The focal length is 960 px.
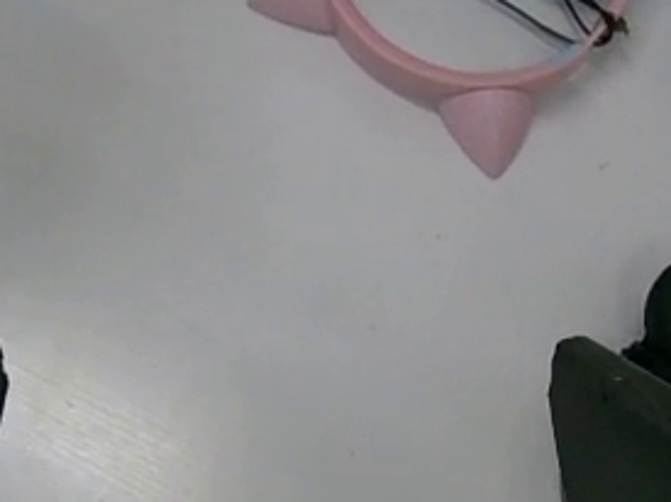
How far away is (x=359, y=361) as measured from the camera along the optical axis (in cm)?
46.7

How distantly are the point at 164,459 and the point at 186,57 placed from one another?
21.7 centimetres

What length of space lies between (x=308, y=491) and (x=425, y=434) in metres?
0.062

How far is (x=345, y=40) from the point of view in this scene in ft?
1.715

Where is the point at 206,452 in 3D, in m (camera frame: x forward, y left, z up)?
(0.442, 0.060, -0.093)

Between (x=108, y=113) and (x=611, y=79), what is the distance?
0.281 meters

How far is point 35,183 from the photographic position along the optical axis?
1.583ft

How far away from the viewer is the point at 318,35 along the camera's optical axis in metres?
0.535

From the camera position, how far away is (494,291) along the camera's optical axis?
0.489 m

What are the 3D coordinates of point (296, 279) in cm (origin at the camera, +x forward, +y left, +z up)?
(47.9, 2.0, -1.4)

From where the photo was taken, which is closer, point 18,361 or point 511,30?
point 18,361

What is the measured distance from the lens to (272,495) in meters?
0.438

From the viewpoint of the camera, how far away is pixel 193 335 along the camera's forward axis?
1.517 ft

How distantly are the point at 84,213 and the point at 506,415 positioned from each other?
231mm

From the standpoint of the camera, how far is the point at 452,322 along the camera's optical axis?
480 mm

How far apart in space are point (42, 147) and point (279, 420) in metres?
0.187

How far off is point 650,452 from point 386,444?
35.2cm

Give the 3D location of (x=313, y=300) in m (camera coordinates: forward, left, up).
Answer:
(0.476, 0.011, -0.025)

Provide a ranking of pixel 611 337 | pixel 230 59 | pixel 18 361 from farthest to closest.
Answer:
pixel 230 59 → pixel 611 337 → pixel 18 361

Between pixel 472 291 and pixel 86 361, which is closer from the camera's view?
pixel 86 361

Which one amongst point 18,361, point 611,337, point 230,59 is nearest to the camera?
point 18,361

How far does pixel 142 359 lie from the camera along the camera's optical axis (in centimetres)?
45.5
